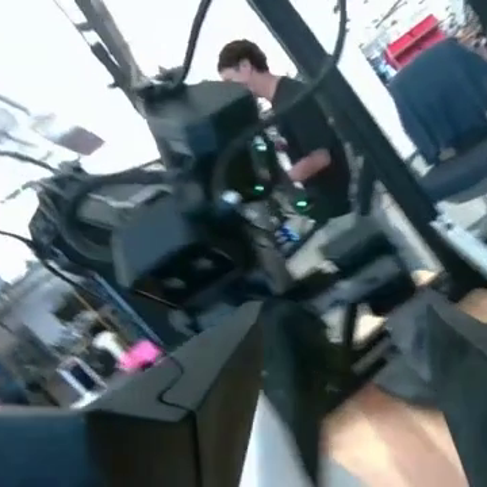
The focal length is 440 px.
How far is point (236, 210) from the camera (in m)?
0.259
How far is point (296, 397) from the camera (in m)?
0.202
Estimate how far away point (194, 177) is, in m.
0.244
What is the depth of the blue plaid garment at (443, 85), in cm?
254.8
